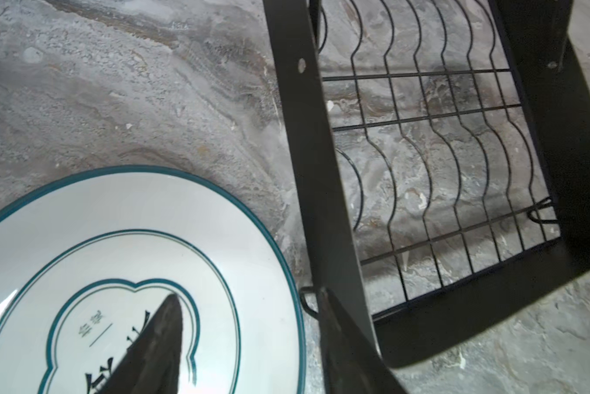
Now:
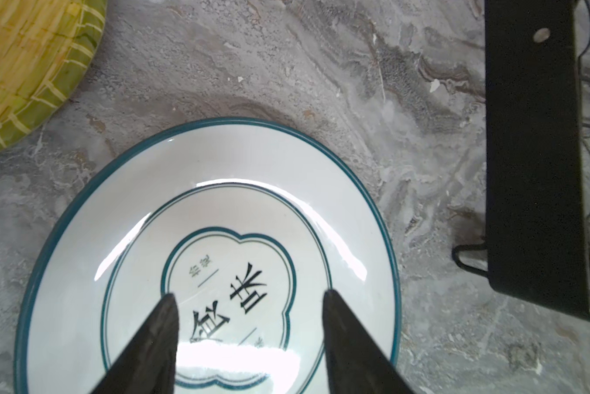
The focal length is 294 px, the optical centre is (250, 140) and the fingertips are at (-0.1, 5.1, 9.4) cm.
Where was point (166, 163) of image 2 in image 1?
[43, 222]
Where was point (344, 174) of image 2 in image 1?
[235, 207]
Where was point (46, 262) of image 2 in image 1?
out of view
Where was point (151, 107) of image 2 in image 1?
[31, 167]
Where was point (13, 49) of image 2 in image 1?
out of view
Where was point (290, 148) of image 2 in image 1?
[177, 189]
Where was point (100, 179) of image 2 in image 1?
out of view
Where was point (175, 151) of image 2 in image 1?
[51, 209]
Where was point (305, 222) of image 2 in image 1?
[205, 258]
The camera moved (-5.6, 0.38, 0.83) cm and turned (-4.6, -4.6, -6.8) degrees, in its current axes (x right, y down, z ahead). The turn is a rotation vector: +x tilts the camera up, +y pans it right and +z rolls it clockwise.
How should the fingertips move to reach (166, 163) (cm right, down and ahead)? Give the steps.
Same point in image 1: (43, 222)
Lens distortion: small
Corrected for the turn = (43, 222) rotated by (4.6, 4.6, 6.8) degrees = (73, 172)
Shift in x = 73 - 166 = -93 px
Pixels from centre = 73 - 250 = -177 px
Depth = (focal length · move right - pixels from centre · move ahead) / shift = (294 · (-5.6) - (-177) · 0.83) / (-93) = (-1646.4 - (-146.91)) / (-93) = -1499.49 / (-93) = 16.1 cm
Right of the camera = (x - centre x) · depth / focal length = (166 - 250) · 16.1 / 294 = -4.6 cm
Down from the camera = (y - centre y) · depth / focal length = (163 - 140) · 16.1 / 294 = 1.3 cm
From the fingertips = (right, down, depth) - fingertips = (-4.6, 1.3, 16.1) - (-0.1, 5.1, 9.4) = (-4.5, -3.8, 6.7) cm
Between the fingers? no
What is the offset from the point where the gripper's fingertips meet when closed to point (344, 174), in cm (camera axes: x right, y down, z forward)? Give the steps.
Same point in image 1: (235, 207)
Lens distortion: small
Corrected for the turn = (235, 207) rotated by (4.6, 4.6, 6.8) degrees = (252, 182)
Shift in x = 252 - 344 = -92 px
Pixels from centre = 252 - 250 = 2 px
Depth = (focal length · move right - pixels from centre · move ahead) / shift = (294 · (-5.6) - 2 · 0.83) / (-92) = (-1646.4 - 1.66) / (-92) = -1648.06 / (-92) = 17.9 cm
Right of the camera ≈ 5.7 cm
Down from the camera ≈ 1.9 cm
From the fingertips = (right, down, depth) - fingertips = (5.7, 1.9, 17.9) - (-0.1, 5.1, 9.4) = (5.8, -3.2, 8.5) cm
Between the fingers? no
